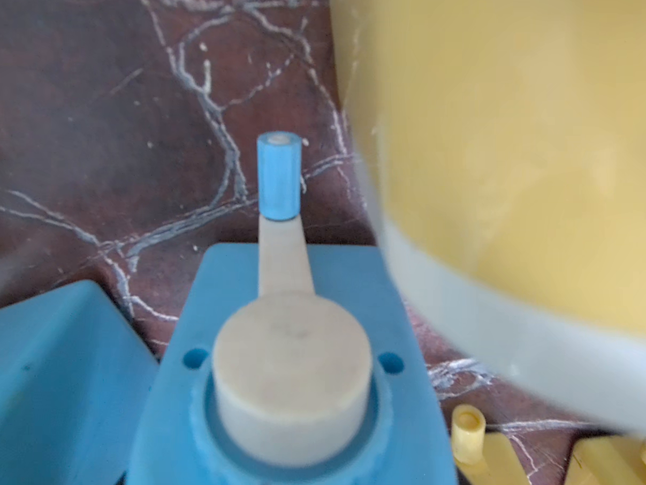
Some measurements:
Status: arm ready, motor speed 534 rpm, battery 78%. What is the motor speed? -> 534 rpm
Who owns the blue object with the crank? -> I can't tell who owns it from the photo.
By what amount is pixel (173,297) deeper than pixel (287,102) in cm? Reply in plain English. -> That's about 3.1 cm.
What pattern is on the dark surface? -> Pale, marble-like veins
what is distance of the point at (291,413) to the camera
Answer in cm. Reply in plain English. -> It's roughly 5.2 cm from the lens.
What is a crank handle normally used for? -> It is normally used for turning a mechanism by hand.
